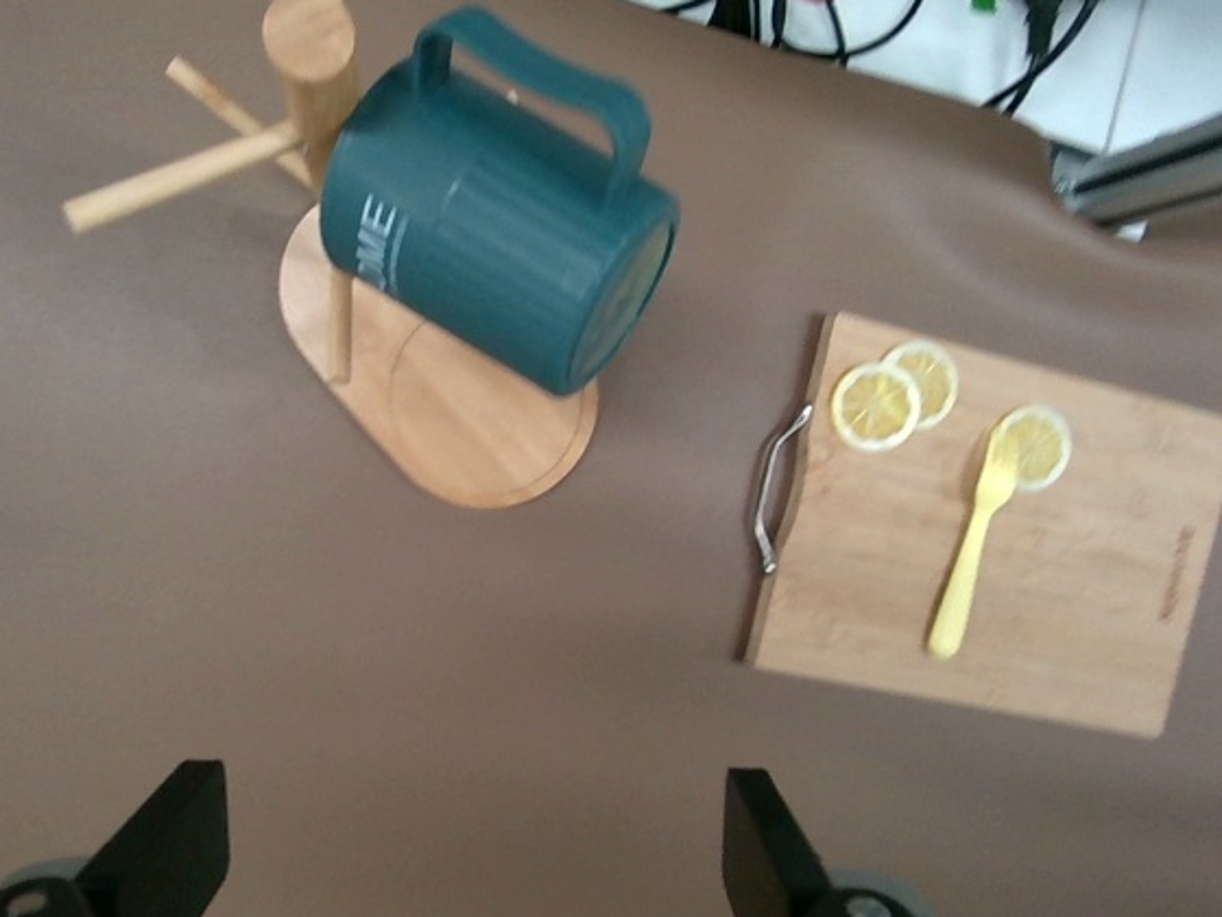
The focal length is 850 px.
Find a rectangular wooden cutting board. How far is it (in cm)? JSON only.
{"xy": [1094, 568], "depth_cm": 59.4}
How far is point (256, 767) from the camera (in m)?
0.524
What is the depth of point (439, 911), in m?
0.551
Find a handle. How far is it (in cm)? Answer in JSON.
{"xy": [952, 616], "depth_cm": 57.0}
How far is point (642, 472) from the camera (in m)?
0.550
